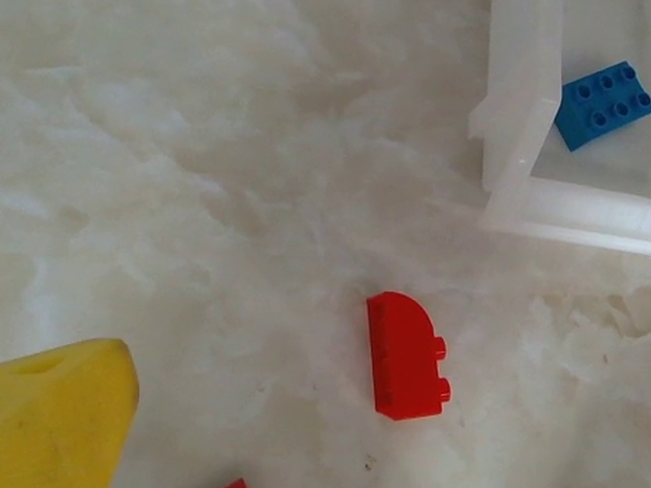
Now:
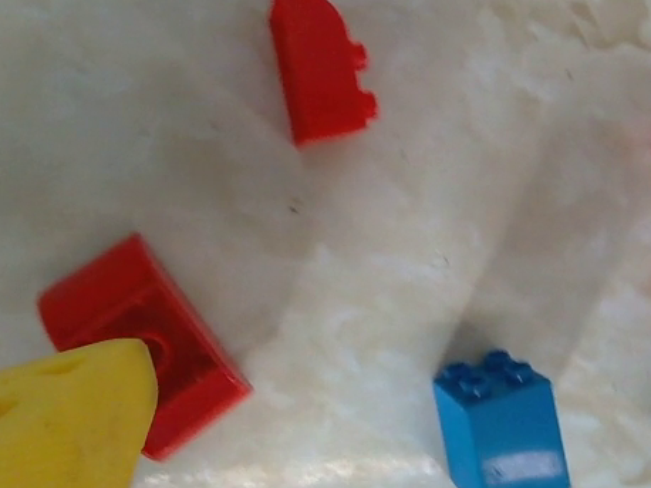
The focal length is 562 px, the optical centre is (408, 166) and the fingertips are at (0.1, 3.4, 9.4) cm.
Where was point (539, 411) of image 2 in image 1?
out of view
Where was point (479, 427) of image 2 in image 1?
out of view
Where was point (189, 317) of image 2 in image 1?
out of view
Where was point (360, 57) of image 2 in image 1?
[440, 348]
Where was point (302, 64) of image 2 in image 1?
[396, 355]
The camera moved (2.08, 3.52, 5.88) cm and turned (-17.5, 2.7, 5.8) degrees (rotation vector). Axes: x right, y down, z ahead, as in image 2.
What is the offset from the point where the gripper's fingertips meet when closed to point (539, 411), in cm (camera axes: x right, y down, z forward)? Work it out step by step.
Match in image 1: out of view, so can't triangulate
Depth by eye: about 18.2 cm
Right of the camera = (x - centre x) * depth / focal length = (539 - 408) * 18.2 / 562 = 4.2 cm
Down from the camera = (y - centre y) * depth / focal length = (411 - 166) * 18.2 / 562 = 7.9 cm
From the fingertips = (right, down, depth) - fingertips = (4.2, 7.9, 18.2) - (0.1, 3.4, 9.4) = (4.1, 4.5, 8.8) cm
Between the fingers? no
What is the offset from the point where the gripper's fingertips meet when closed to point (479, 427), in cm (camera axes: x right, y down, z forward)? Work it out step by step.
Match in image 1: out of view, so can't triangulate
Depth by eye: about 17.6 cm
Right of the camera = (x - centre x) * depth / focal length = (479 - 408) * 17.6 / 562 = 2.2 cm
Down from the camera = (y - centre y) * depth / focal length = (427 - 166) * 17.6 / 562 = 8.2 cm
From the fingertips = (right, down, depth) - fingertips = (2.2, 8.2, 17.6) - (0.1, 3.4, 9.4) = (2.1, 4.8, 8.2) cm
Between the fingers? no
